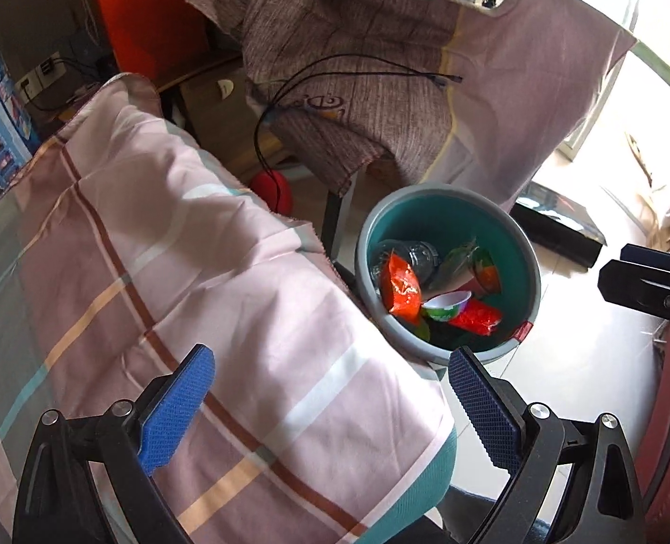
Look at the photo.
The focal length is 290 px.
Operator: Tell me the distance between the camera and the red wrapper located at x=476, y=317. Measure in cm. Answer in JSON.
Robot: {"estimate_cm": 31.5}
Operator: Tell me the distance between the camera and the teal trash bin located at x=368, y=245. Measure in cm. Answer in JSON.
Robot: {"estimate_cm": 32.6}
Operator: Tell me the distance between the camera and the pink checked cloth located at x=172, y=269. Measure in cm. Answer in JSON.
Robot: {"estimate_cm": 22.4}
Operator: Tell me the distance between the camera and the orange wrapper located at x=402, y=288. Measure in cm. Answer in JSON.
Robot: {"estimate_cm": 30.5}
